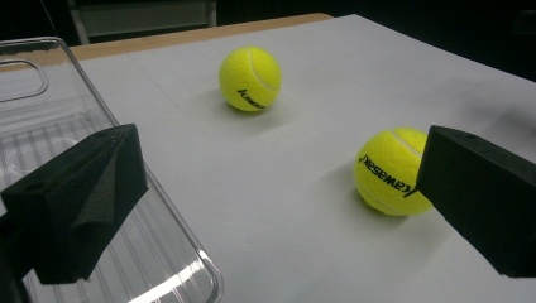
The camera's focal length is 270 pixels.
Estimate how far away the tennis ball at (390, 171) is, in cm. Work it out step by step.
Real size ≈ 6.2 cm
Edge pixels: (388, 130), (394, 215)
Apparent size = sqrt((394 - 388)^2 + (215 - 130)^2) = 85 px
Depth = focal length * real size / apparent size = 270 * 6.2 / 85 = 19.7 cm
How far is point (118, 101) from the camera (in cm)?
29.1
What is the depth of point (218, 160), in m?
0.241
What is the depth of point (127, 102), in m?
0.292
